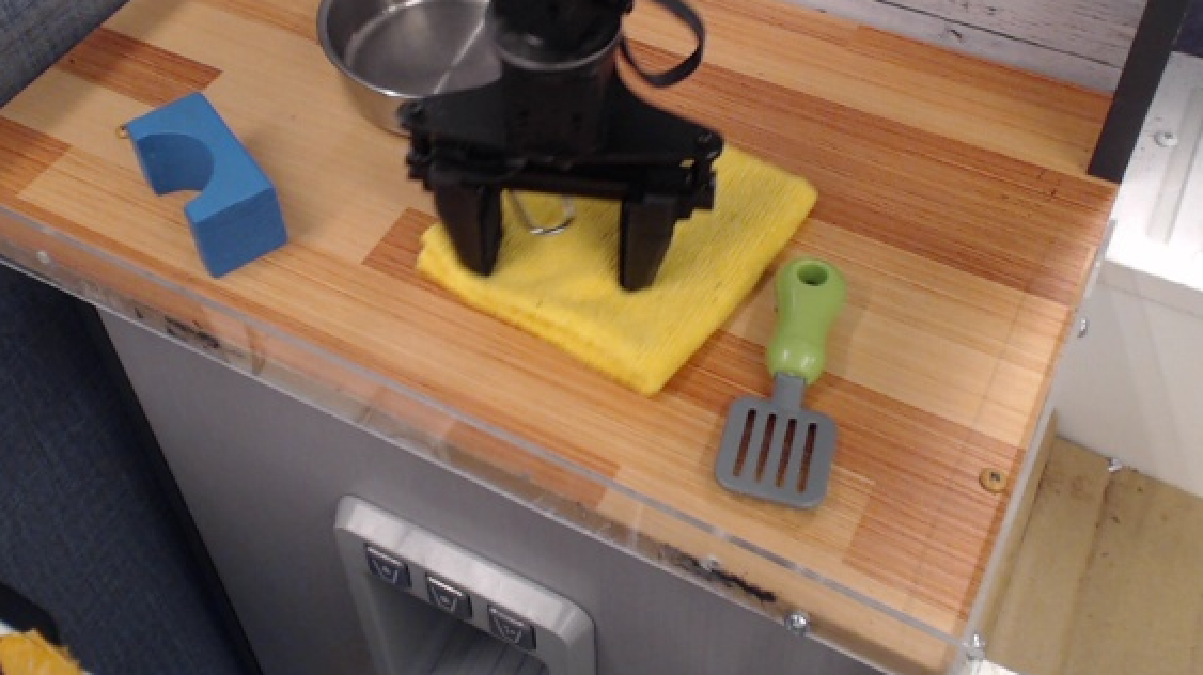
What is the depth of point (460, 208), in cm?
42.7
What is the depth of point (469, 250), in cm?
44.5
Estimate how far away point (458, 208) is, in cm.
42.7
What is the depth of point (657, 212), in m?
0.413
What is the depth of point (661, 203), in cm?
41.0
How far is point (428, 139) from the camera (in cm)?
42.4
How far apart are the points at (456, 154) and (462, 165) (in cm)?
0.4
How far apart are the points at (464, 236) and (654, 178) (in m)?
0.070
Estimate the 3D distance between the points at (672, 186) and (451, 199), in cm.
7.2
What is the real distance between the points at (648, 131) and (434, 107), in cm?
6.9
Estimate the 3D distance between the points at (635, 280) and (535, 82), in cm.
9.4
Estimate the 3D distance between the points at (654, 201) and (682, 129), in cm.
2.5
